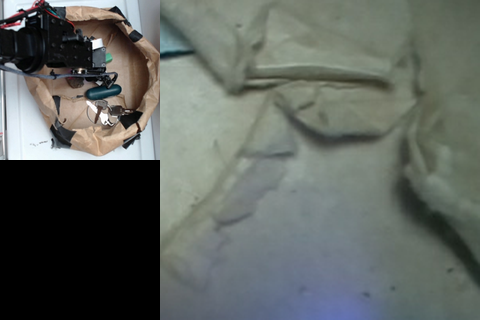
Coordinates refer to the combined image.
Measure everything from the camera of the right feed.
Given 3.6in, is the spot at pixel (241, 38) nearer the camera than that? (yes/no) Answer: yes
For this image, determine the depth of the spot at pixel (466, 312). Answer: 3in
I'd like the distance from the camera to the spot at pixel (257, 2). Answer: 3in
